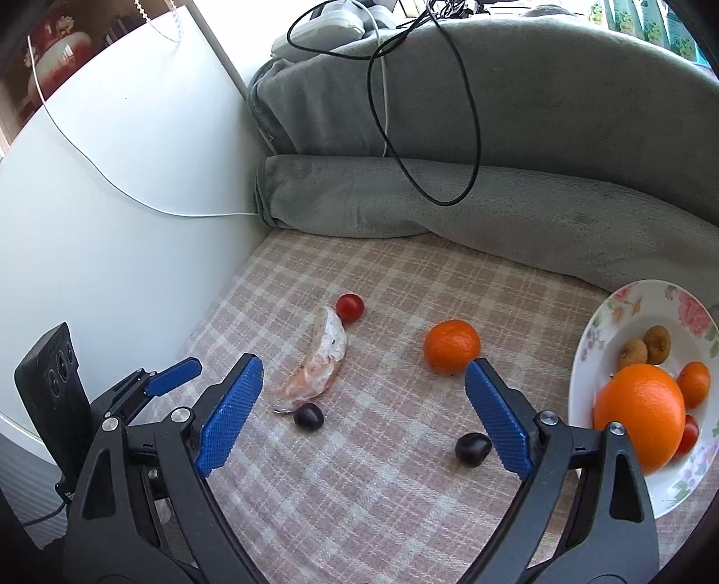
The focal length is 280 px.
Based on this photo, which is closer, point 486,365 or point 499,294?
point 486,365

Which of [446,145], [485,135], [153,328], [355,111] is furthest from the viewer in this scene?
[153,328]

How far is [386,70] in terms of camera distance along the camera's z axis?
0.630ft

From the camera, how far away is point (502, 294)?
21.4 centimetres

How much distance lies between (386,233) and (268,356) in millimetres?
178

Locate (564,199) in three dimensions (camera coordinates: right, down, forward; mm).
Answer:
(157, -65, 165)

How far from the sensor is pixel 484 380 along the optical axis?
93 mm

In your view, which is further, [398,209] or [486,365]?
[398,209]

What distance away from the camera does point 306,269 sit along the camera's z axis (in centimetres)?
32.4

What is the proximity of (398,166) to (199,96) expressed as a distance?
28.8cm

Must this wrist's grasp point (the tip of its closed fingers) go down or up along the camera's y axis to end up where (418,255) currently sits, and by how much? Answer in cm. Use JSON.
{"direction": "up", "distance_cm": 6.5}

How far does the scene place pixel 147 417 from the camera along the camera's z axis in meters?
0.279

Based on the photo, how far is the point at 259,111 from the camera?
0.306 meters

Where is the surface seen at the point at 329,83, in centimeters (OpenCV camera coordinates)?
(-3.4, -21.0, 23.6)

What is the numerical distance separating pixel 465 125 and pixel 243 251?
0.345m

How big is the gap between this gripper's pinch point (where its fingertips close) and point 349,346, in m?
0.115

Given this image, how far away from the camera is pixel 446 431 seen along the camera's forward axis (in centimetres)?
17.0

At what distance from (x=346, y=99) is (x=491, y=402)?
11.48 inches

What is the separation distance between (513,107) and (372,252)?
20.3cm

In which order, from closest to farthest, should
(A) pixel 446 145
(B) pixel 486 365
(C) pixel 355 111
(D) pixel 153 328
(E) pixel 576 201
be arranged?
(B) pixel 486 365 → (E) pixel 576 201 → (A) pixel 446 145 → (C) pixel 355 111 → (D) pixel 153 328

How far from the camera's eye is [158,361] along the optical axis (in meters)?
0.312

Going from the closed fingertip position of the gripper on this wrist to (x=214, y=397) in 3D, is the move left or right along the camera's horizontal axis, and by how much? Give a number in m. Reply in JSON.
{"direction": "left", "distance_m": 0.051}

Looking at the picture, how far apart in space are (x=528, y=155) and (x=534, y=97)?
55mm

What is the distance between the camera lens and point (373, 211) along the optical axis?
0.926 ft

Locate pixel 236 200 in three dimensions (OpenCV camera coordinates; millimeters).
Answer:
(-182, -121, 364)

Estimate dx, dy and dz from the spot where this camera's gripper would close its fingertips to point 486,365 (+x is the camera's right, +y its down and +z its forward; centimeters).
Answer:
(5.0, -0.3, -2.7)
